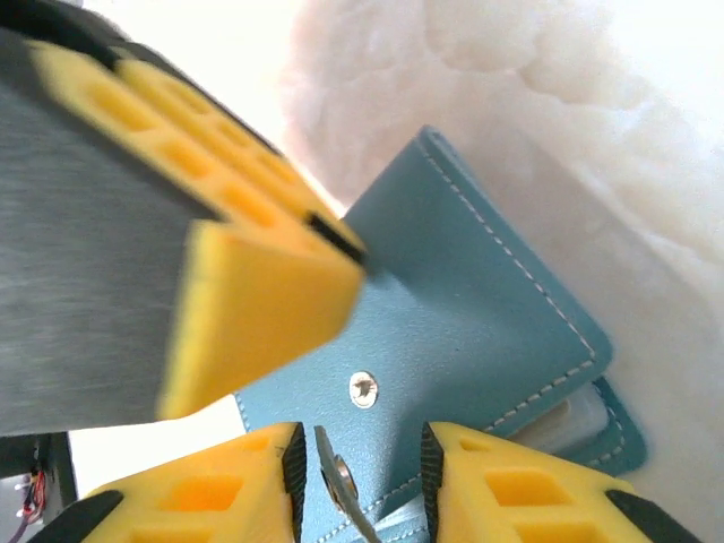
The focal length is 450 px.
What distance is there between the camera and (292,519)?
89mm

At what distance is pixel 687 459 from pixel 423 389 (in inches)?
1.90

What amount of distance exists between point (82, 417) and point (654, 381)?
0.10 metres

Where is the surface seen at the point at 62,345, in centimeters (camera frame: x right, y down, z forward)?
(-4.2, 1.0, 6.2)

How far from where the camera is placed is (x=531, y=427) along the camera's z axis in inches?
3.61

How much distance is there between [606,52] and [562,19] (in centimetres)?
1.4

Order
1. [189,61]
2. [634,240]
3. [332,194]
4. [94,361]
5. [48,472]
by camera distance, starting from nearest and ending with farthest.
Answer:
[94,361], [634,240], [332,194], [189,61], [48,472]

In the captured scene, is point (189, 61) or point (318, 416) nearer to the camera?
point (318, 416)

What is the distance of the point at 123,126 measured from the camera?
0.225ft

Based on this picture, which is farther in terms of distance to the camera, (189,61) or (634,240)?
(189,61)

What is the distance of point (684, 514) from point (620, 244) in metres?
0.05

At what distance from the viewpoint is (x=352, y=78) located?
5.68 inches

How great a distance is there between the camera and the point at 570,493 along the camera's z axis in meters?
0.06

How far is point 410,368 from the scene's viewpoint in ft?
0.32

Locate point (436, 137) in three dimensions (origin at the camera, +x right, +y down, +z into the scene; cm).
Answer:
(1.6, -3.1, 9.8)

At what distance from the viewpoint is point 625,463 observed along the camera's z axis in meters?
0.08

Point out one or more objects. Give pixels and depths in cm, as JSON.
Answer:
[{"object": "snap stud", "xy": [362, 388], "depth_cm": 10.8}]

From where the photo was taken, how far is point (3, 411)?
0.07m
